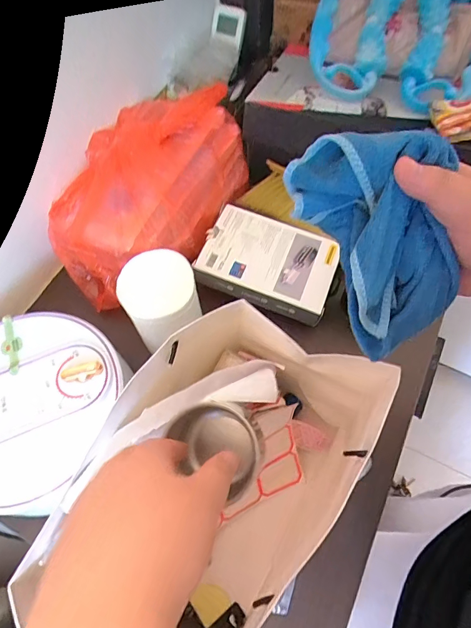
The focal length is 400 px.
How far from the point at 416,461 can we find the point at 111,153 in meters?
1.17

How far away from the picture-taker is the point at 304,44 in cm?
57.5

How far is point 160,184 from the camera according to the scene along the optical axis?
48.0 centimetres

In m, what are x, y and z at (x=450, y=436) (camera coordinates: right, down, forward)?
(0.657, 0.375, 1.214)

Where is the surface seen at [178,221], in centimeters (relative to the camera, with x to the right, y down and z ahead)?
(-7.0, -11.5, 49.5)

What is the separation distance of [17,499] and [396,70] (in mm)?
675

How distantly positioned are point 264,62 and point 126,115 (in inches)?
11.13

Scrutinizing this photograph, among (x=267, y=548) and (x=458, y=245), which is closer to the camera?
(x=458, y=245)

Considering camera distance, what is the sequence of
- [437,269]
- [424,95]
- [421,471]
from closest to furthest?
1. [437,269]
2. [424,95]
3. [421,471]

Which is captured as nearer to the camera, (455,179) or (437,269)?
(455,179)

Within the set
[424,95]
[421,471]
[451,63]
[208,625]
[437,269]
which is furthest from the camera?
[421,471]

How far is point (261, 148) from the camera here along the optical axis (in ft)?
1.85

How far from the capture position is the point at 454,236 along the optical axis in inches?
8.90

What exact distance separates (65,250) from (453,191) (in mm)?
429

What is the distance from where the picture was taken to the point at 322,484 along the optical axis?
446 millimetres

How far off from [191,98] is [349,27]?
0.745 feet

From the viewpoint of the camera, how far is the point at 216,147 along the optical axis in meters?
0.53

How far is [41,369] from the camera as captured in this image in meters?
0.41

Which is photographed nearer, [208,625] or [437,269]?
[437,269]

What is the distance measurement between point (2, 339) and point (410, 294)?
1.325 ft

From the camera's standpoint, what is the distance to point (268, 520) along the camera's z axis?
0.43 m

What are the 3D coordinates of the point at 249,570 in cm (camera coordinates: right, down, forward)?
(1.5, 26.5, 41.1)

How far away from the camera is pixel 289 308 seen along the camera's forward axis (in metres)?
0.49
